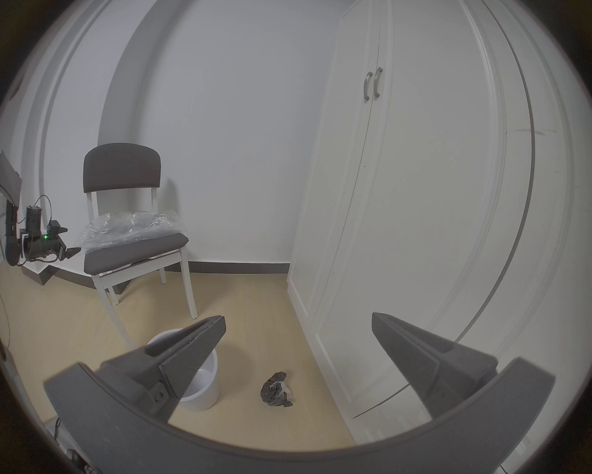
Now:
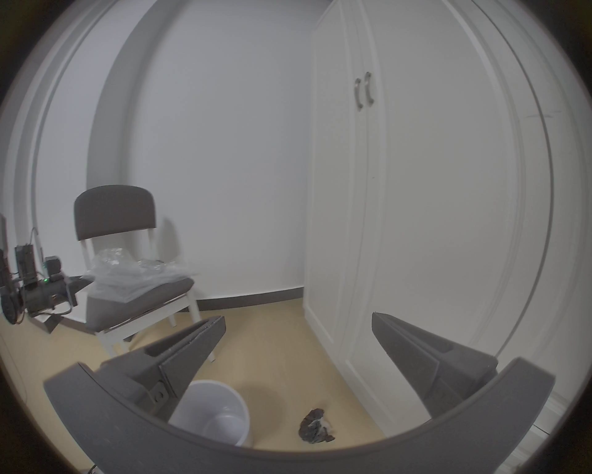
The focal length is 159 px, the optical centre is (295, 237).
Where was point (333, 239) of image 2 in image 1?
[321, 219]
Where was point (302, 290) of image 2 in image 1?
[288, 266]
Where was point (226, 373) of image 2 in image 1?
hidden
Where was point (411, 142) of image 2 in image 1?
[403, 139]
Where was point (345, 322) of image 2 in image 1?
[319, 298]
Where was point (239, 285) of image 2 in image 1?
[230, 252]
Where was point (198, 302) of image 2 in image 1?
[189, 263]
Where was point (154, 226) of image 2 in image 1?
[157, 186]
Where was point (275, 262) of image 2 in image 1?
[267, 235]
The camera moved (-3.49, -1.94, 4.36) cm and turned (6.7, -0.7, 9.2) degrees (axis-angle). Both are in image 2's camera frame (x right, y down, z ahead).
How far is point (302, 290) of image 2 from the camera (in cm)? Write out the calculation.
Same point in image 1: (288, 266)
Lens distortion: small
Corrected for the turn = (288, 266) rotated by (-6.7, 0.7, -9.2) degrees = (296, 286)
Disparity in x = 296 - 302 = -6 px, too small to triangulate
Depth ≈ 114.2 cm
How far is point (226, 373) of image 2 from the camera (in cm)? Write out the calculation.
Same point in image 1: hidden, so can't triangulate
Depth ≈ 53.2 cm
